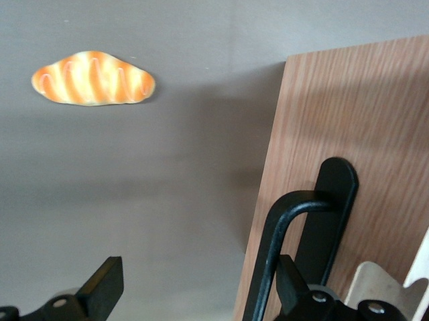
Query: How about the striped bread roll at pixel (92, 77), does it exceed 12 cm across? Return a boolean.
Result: false
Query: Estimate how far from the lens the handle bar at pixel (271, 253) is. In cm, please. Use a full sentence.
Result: From the lens, the handle bar at pixel (271, 253) is about 16.0 cm away.
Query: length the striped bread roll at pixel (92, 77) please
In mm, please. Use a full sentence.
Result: In the real world, the longest dimension of the striped bread roll at pixel (92, 77) is about 133 mm.
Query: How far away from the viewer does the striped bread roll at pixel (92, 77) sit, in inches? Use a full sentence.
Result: The striped bread roll at pixel (92, 77) appears at a camera distance of 11.6 in.
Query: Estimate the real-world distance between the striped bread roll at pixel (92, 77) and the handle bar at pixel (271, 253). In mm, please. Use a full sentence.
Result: The handle bar at pixel (271, 253) lies at a distance from the striped bread roll at pixel (92, 77) of about 269 mm.
